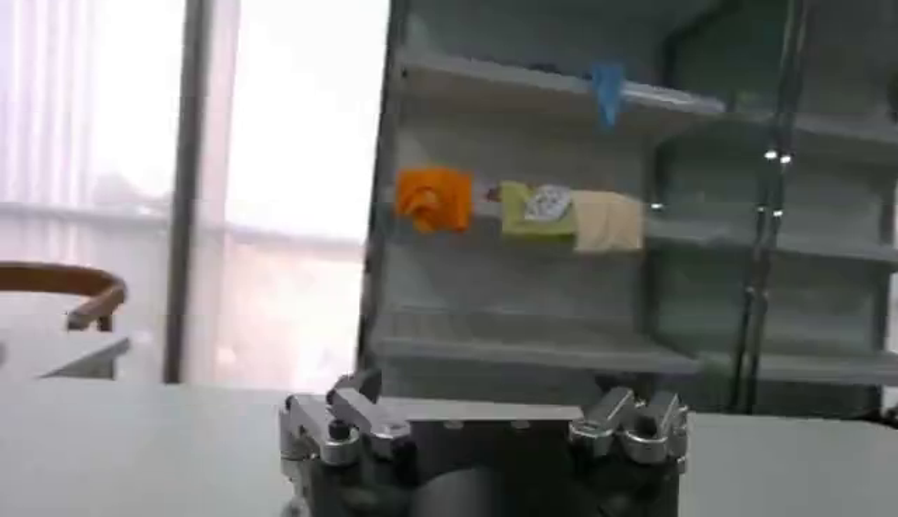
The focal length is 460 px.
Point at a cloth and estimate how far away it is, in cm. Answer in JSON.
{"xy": [606, 211], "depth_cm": 117.8}
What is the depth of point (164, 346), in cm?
164.1
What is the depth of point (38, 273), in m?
1.39
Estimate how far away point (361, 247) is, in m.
1.68
